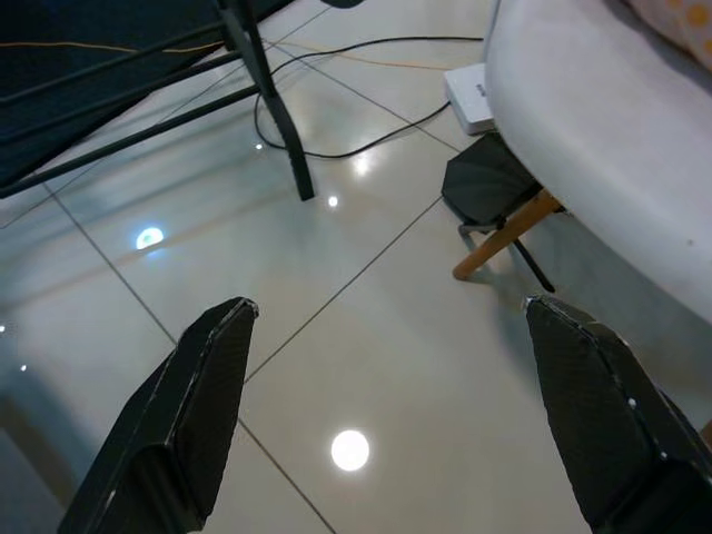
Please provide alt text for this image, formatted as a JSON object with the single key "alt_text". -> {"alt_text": "A downward view of a shiny tiled floor between two dark gripper fingers, with a black metal frame at the upper left and a white curved surface at the upper right."}
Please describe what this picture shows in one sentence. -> The picture shows a pale, reflective tiled floor seen between two black gripper fingers, with a black metal frame, cables, a white box, a wooden leg and a smooth white curved surface around it.
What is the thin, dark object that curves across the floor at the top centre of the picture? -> It is a black cable.
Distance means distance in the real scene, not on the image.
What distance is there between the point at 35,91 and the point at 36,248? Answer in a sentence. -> The Euclidean distance from the point at 35,91 to the point at 36,248 measures 0.303 m.
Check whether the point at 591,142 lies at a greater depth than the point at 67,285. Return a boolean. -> false
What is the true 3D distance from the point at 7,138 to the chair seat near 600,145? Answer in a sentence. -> Measured in 3D, the distance from the point at 7,138 to the chair seat near 600,145 is 1.058 m.
